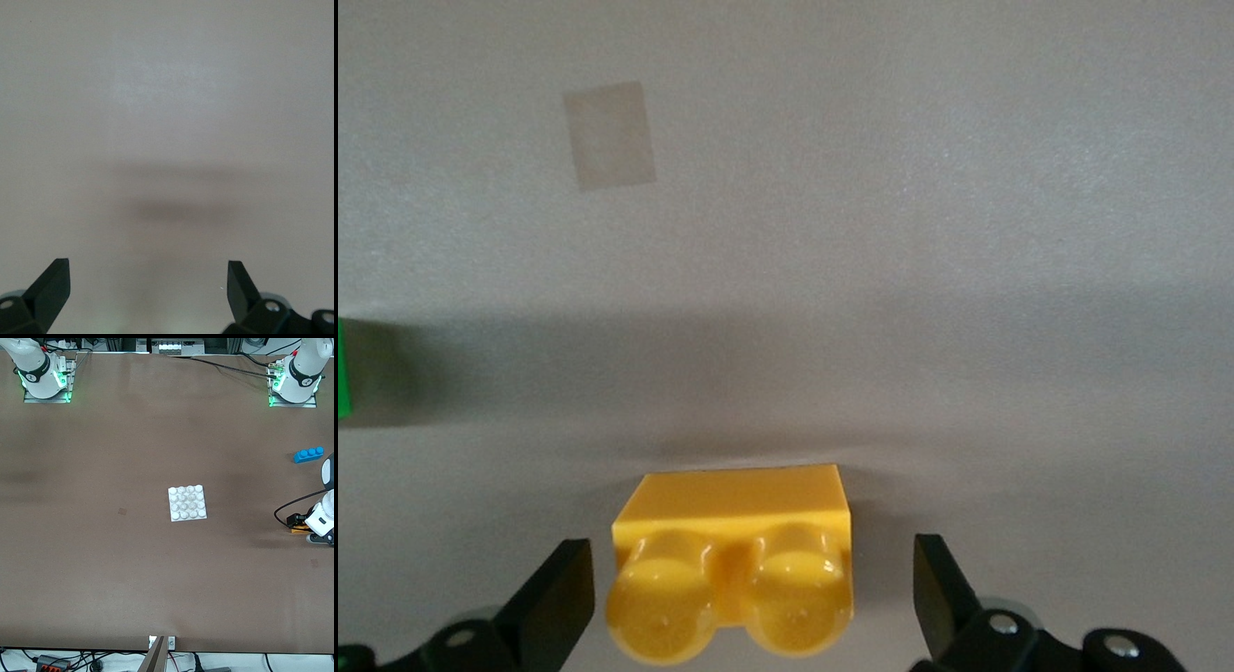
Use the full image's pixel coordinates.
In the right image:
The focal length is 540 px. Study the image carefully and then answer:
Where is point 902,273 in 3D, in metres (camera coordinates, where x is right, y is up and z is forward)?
(0.035, 0.021, 0.170)

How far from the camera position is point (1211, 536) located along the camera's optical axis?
0.183m

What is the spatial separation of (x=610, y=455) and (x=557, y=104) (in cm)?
10.9

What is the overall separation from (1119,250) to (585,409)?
6.97 inches

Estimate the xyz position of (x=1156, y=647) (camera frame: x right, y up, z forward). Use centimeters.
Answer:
(6.4, -5.4, 9.4)

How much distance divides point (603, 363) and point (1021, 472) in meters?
0.140

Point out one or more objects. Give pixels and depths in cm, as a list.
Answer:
- yellow block (733, 578): 13.9 cm

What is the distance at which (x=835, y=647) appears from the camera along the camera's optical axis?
7.22 inches

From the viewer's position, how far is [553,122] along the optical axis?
16.1 centimetres

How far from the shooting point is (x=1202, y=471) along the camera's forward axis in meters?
0.181

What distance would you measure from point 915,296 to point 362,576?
0.199 metres

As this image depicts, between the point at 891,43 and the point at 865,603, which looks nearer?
the point at 891,43

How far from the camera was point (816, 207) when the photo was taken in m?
0.166

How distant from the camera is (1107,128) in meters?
0.167

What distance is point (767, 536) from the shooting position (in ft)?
0.456

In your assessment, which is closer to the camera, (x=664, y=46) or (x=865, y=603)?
(x=664, y=46)

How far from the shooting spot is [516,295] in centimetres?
16.6
